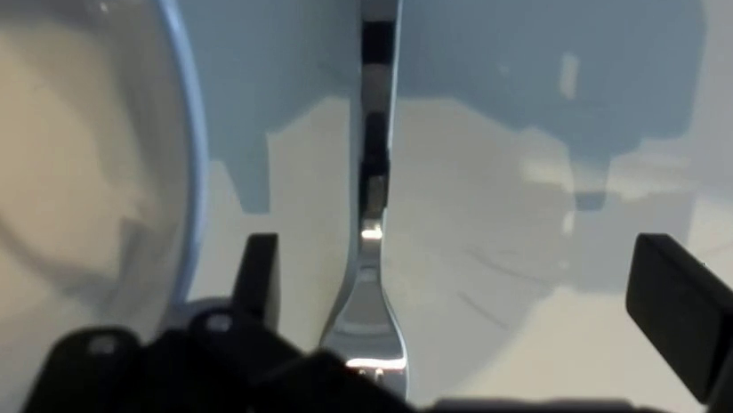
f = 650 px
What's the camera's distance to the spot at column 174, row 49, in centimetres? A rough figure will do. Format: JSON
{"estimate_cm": 16}
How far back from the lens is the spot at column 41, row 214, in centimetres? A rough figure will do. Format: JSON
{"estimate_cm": 16}
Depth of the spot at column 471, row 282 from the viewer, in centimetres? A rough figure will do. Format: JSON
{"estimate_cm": 19}
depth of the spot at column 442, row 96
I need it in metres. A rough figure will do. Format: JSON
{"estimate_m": 0.17}
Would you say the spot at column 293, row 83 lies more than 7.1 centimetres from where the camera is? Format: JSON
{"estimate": true}
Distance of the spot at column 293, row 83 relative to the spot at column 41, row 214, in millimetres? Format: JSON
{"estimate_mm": 73}
